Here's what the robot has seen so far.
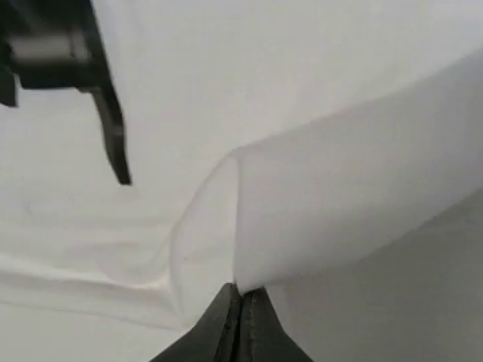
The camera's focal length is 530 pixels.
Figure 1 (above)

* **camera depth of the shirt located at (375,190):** 7.6 inches
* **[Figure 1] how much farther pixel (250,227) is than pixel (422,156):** 1.2 inches
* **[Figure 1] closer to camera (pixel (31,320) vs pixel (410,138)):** pixel (410,138)
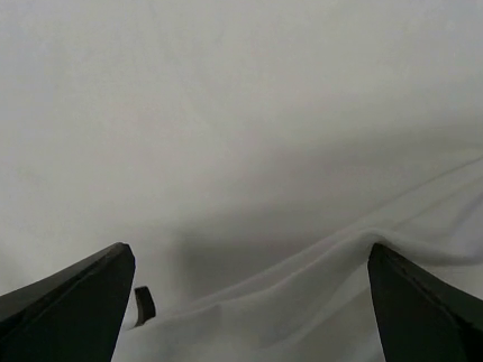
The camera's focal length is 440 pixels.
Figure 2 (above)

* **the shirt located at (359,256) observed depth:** 6.6 inches
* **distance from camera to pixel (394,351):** 4.6 inches
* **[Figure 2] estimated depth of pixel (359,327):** 6.7 inches
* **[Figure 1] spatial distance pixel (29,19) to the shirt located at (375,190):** 5.9 inches
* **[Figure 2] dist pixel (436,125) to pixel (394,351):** 3.6 inches
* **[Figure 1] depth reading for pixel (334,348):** 8.5 inches
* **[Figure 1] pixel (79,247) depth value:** 9.6 inches
